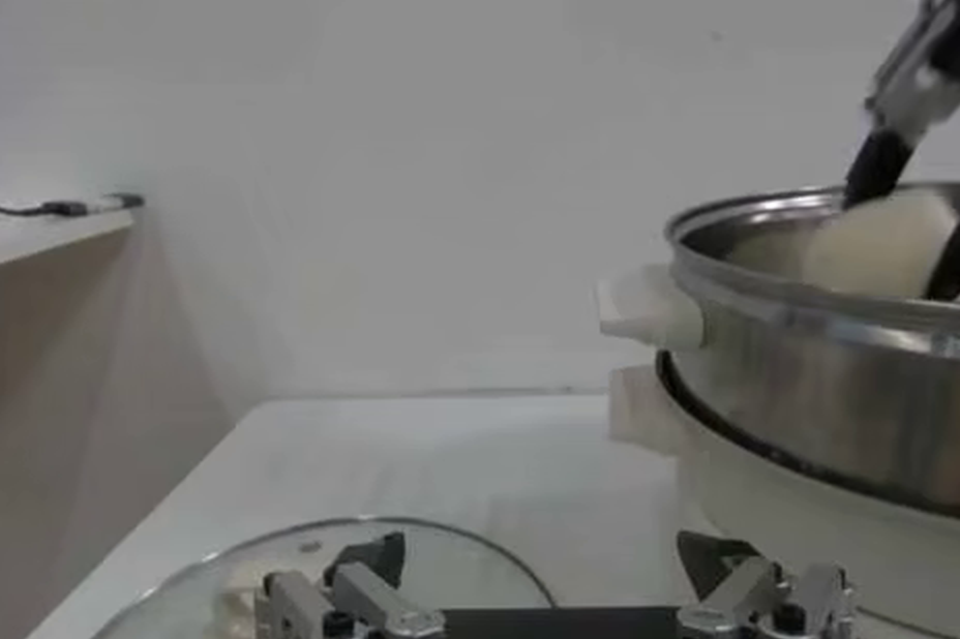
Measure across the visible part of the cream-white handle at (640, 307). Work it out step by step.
Actual size ≈ 4.7 cm
Edge pixels: (598, 307), (698, 307)
Size in pixels = 698 - 598 = 100 px
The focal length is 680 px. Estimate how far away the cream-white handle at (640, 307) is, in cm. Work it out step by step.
Depth = focal length * actual size / size in pixels = 680 * 4.7 / 100 = 32.0 cm
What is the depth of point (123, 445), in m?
0.781
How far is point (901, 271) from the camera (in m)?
0.283
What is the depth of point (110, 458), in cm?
78.8
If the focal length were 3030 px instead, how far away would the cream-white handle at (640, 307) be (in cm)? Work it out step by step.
Depth = focal length * actual size / size in pixels = 3030 * 4.7 / 100 = 142.4 cm
